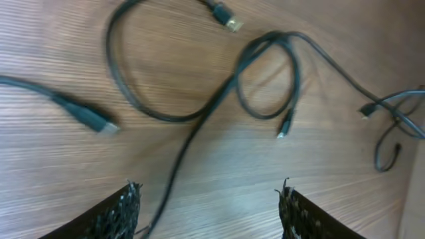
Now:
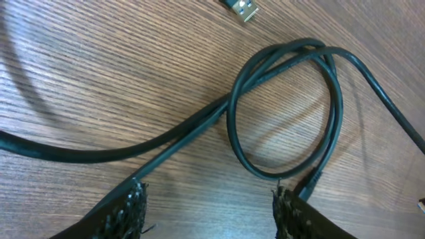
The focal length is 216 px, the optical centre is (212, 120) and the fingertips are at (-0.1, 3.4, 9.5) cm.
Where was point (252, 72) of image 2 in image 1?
[243, 59]
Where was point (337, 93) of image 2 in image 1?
[296, 59]
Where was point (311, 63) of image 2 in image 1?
[277, 44]
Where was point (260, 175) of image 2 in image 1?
[260, 118]
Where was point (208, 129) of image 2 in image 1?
[226, 97]
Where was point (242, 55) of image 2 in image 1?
[235, 50]
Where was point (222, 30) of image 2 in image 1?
[222, 38]
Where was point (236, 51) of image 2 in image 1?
[232, 48]
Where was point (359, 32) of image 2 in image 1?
[303, 15]
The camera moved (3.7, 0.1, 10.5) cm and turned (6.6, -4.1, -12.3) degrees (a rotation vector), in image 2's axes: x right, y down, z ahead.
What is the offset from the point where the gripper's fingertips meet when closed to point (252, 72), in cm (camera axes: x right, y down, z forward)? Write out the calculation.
In image 1: (243, 59)
Lens distortion: small
With the camera's turn undone = (243, 59) rotated by (-6.6, 4.1, 12.3) degrees = (268, 94)
Disparity in y = 94 - 72 = 22 px
Pixels from centre = 94 - 120 = -26 px
Depth = (focal length · move down - pixels from centre · move ahead) / disparity = (216 · 0.1 - (-26) · 10.5) / 22 = (21.6 - (-273)) / 22 = 294.6 / 22 = 13.4 cm
Right of the camera = (x - centre x) · depth / focal length = (252 - 212) · 13.4 / 216 = 2.5 cm
Down from the camera = (y - centre y) · depth / focal length = (72 - 120) · 13.4 / 216 = -3.0 cm
Offset = (right, down, depth) - fingertips = (2.5, -3.0, 13.4) - (-0.1, 3.4, 9.5) = (2.6, -6.4, 3.9) cm
Between the fingers? no
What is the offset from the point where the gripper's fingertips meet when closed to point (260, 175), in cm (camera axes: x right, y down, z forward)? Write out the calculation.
In image 1: (260, 118)
Lens distortion: small
With the camera's turn undone = (260, 118) rotated by (-6.6, 4.1, 12.3) degrees = (273, 155)
Disparity in y = 155 - 175 = -20 px
Pixels from centre = 155 - 120 = 35 px
Depth = (focal length · move down - pixels from centre · move ahead) / disparity = (216 · 0.1 - 35 · 10.5) / (-20) = (21.6 - 367.5) / (-20) = -345.9 / (-20) = 17.3 cm
Right of the camera = (x - centre x) · depth / focal length = (260 - 212) · 17.3 / 216 = 3.8 cm
Down from the camera = (y - centre y) · depth / focal length = (175 - 120) · 17.3 / 216 = 4.4 cm
Offset = (right, down, depth) - fingertips = (3.8, 4.4, 17.3) - (-0.1, 3.4, 9.5) = (3.9, 1.0, 7.8) cm
Between the fingers? no
